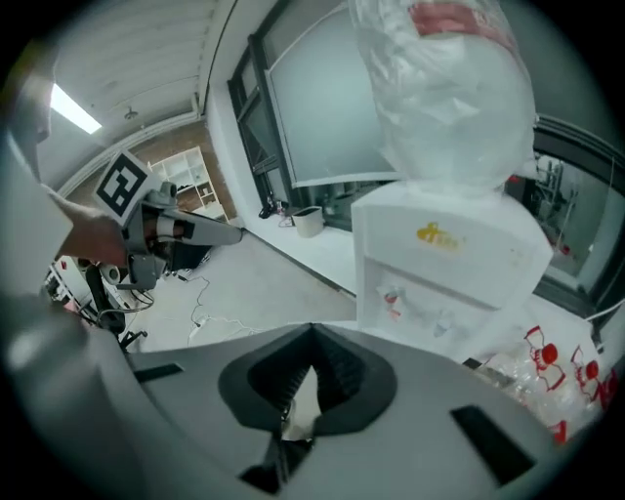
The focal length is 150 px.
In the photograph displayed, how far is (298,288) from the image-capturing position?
1.272 meters

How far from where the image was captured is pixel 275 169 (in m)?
1.687

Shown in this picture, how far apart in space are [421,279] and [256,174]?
2353 mm

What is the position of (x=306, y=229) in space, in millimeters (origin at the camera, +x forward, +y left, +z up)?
(1176, 69, 170)

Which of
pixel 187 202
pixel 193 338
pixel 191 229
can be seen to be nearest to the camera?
pixel 191 229

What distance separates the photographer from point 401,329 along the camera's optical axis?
315mm

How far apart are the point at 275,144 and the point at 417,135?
149.0cm

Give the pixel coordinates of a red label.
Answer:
(459,20)

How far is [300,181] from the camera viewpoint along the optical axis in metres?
1.397

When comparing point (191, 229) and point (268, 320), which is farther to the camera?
point (268, 320)

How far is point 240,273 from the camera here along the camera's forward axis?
5.407ft

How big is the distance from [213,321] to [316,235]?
1197 millimetres

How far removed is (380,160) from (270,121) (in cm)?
112.0

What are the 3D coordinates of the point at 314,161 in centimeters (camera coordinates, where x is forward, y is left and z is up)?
(111.6, -0.2, 74.7)

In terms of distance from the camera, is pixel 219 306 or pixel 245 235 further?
pixel 245 235

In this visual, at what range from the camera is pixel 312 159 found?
1.127 meters

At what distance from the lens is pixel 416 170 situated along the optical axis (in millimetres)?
182

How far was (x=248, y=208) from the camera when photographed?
82.83 inches
